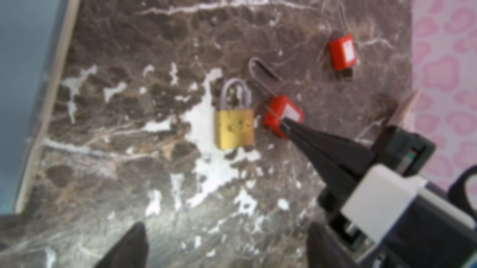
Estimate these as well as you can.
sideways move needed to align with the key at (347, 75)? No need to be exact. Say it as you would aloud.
twenty-two centimetres right

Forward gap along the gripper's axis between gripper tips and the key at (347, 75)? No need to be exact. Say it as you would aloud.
thirty centimetres

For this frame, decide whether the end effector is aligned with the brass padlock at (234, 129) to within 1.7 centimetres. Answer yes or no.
no

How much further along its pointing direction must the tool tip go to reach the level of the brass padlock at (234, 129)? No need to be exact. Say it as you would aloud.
fourteen centimetres

